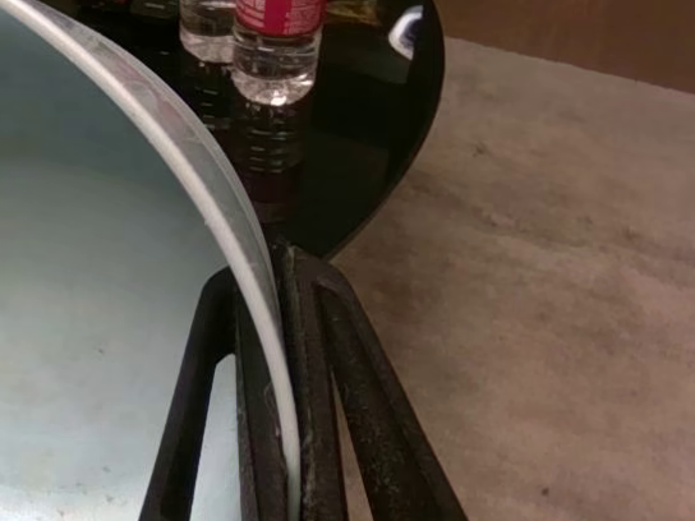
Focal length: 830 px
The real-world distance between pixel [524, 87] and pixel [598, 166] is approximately 0.2 m.
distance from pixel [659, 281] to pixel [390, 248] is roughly 0.4 m
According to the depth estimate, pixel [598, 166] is 1.4 m from the camera.
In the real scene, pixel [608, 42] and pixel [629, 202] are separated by 0.5 m, point to point.
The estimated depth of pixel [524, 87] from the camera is 1.5 m.
